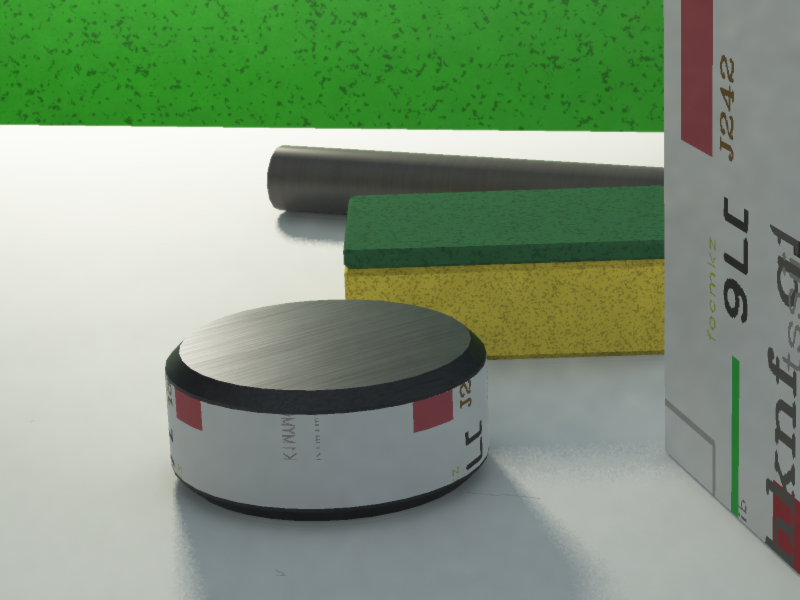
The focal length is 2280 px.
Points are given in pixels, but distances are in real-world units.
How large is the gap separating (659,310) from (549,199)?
65mm

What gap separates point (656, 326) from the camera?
68.7 cm

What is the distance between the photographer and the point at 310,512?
0.570 m

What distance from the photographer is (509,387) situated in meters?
0.668

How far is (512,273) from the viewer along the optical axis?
26.86 inches

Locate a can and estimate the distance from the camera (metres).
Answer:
[327, 409], 0.562 metres

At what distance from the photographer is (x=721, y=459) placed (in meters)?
0.572

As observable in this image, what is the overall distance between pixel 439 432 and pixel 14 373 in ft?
0.578

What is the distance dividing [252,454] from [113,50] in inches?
30.00

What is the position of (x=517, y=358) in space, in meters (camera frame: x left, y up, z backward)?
(-0.036, -0.018, -0.692)

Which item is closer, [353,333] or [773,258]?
[773,258]

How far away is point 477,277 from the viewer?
2.240 ft

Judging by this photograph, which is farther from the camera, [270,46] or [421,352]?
[270,46]

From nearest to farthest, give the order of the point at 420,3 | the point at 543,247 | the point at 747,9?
the point at 747,9 → the point at 543,247 → the point at 420,3

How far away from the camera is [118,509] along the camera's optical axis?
588mm

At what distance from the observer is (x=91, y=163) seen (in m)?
0.960

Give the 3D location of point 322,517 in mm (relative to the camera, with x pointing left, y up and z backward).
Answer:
(19, -55, -573)

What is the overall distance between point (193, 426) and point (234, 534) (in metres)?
0.031
